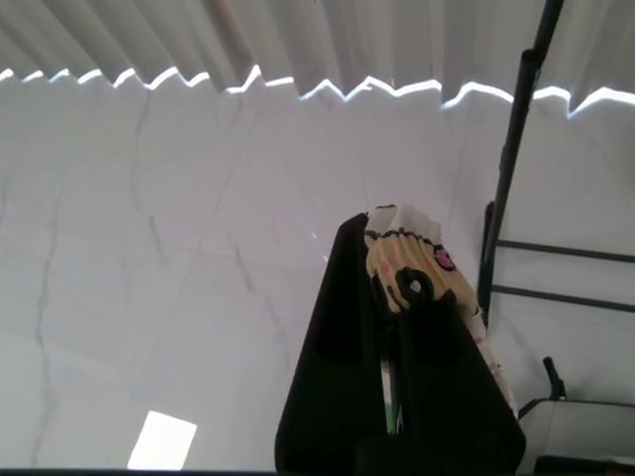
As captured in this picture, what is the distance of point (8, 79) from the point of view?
210.8 centimetres

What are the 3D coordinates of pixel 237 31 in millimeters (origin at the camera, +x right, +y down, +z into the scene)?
(-286, -745, 1558)

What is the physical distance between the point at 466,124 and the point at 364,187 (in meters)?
0.400

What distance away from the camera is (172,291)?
1.443m

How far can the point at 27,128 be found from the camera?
6.356ft

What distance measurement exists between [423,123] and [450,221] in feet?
1.253

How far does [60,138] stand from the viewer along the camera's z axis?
6.123ft

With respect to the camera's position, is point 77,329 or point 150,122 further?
point 150,122

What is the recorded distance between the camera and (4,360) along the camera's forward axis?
148.9 centimetres

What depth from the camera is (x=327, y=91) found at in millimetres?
1607

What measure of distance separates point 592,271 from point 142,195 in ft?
4.951

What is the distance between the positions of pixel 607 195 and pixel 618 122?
26.0 centimetres

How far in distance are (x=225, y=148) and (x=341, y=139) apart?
17.46 inches

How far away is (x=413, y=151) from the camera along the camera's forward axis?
142.5 cm

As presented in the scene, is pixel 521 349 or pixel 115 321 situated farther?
pixel 115 321

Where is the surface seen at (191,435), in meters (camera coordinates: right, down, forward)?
(-0.357, 0.561, 1.232)

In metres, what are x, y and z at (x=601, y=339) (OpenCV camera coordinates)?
(0.728, 0.260, 1.067)

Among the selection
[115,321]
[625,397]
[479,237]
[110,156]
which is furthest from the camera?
[110,156]

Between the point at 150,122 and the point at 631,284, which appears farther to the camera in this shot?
the point at 150,122

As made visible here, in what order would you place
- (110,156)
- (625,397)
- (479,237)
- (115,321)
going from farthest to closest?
(110,156), (115,321), (479,237), (625,397)

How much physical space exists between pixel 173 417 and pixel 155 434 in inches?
2.75

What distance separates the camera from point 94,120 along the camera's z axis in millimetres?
1856

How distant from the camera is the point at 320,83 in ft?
5.258
